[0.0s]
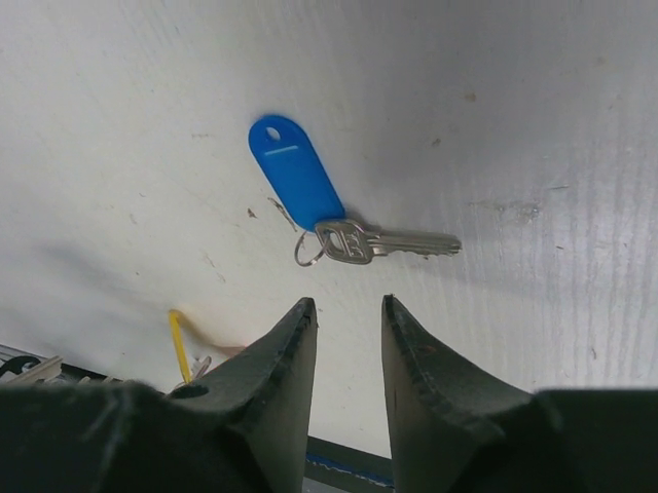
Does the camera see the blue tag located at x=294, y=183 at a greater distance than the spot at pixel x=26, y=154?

No.

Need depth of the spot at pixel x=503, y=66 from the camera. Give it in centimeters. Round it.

The range from the camera to the spot at pixel x=503, y=66 is 10 centimetres.

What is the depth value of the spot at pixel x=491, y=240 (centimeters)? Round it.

The distance from the camera to the spot at pixel x=491, y=240 is 14 centimetres.

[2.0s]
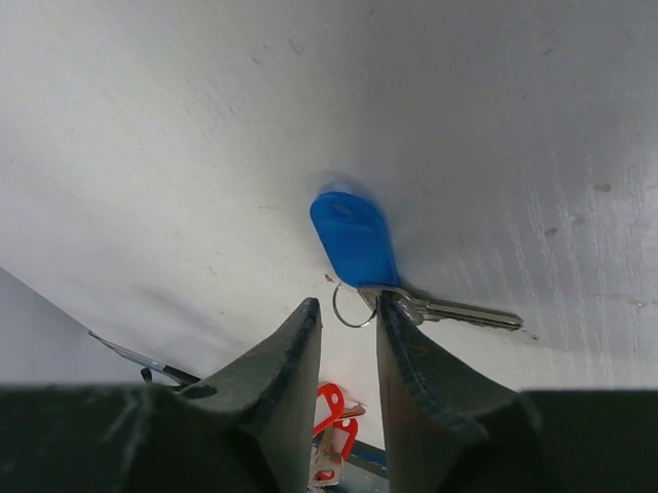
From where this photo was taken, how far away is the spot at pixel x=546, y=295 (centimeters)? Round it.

Seen from the camera, the spot at pixel x=546, y=295 lies at a depth of 11 centimetres.

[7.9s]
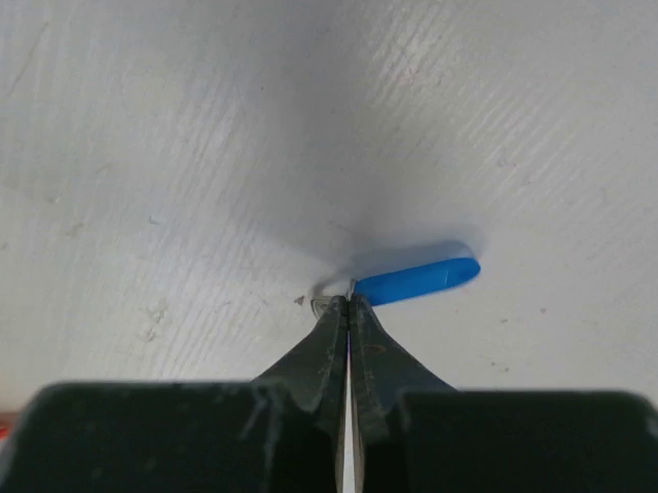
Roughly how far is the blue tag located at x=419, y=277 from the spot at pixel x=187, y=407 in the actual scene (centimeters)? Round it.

As the crow flies, the blue tag located at x=419, y=277 to the spot at pixel x=187, y=407 is 13 centimetres.

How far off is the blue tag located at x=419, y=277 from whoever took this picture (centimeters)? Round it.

The camera sees the blue tag located at x=419, y=277 at a depth of 16 centimetres.

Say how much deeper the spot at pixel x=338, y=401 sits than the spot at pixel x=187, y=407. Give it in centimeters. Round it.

In this image, the spot at pixel x=338, y=401 is behind the spot at pixel x=187, y=407 by roughly 3 centimetres.

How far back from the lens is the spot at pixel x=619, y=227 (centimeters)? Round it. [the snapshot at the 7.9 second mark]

The spot at pixel x=619, y=227 lies at roughly 15 centimetres from the camera.

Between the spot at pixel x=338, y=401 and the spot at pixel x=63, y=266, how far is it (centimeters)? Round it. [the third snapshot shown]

A string stretched from the spot at pixel x=63, y=266 to the spot at pixel x=338, y=401 would measure 13 centimetres.

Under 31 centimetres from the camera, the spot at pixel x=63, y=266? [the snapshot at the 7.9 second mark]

Yes.

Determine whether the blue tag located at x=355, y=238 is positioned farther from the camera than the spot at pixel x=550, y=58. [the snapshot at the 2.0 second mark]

Yes.

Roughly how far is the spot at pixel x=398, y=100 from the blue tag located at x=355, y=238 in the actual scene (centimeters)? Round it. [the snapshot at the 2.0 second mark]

distance from the spot at pixel x=398, y=100 to the blue tag located at x=355, y=238 is roughly 5 centimetres

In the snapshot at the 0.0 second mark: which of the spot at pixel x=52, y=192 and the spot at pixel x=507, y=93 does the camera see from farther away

Of the spot at pixel x=52, y=192 and the spot at pixel x=507, y=93, the camera is farther from the spot at pixel x=52, y=192.

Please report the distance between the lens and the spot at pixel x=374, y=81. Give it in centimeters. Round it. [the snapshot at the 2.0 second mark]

The camera is separated from the spot at pixel x=374, y=81 by 9 centimetres.

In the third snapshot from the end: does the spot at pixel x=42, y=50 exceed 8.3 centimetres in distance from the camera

Yes.

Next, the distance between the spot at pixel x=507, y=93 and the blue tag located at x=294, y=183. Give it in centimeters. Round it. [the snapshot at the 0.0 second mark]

From the spot at pixel x=507, y=93 to the blue tag located at x=294, y=183 it is 8 centimetres.

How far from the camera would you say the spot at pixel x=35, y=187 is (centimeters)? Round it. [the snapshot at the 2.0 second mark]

From the lens, the spot at pixel x=35, y=187 is about 25 centimetres away.

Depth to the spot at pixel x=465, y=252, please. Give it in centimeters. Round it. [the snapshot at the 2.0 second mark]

Measured from the camera, the spot at pixel x=465, y=252 is 11 centimetres away.

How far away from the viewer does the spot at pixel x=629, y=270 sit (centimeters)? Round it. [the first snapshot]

The estimated depth of the spot at pixel x=629, y=270 from the camera is 13 centimetres.

